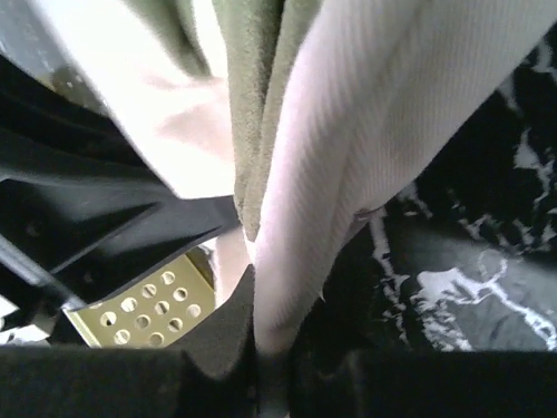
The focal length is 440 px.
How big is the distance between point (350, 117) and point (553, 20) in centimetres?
4.1

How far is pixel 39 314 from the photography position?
0.165 m

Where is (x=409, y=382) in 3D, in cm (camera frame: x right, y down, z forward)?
(1.0, 1.3, 3.1)

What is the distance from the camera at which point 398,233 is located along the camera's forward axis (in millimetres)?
145

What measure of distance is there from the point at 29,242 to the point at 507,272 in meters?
0.157

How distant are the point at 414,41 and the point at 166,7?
7.8cm

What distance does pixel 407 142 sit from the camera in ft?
0.285

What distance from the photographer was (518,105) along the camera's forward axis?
0.310 ft

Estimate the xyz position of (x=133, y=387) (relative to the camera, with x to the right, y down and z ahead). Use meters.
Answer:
(-0.011, 0.013, 0.031)

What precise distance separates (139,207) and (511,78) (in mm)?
128

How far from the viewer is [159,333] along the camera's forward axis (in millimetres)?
291

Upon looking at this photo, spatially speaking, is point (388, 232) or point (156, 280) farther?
point (156, 280)

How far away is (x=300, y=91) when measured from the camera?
0.069 m

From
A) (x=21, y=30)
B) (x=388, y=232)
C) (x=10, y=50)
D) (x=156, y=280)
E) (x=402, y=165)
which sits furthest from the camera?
(x=10, y=50)

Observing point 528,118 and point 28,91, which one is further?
point 28,91

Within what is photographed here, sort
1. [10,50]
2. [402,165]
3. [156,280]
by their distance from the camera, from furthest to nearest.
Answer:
[10,50]
[156,280]
[402,165]

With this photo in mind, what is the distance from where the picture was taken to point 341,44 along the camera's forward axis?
6.4 centimetres

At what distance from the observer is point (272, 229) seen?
0.264ft

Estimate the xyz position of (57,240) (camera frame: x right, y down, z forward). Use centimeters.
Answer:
(-8.3, 1.2, 16.5)

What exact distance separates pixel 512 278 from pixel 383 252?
46mm

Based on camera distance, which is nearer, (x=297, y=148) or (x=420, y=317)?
(x=297, y=148)

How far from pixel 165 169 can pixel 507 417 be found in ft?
0.454

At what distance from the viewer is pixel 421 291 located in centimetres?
15.1
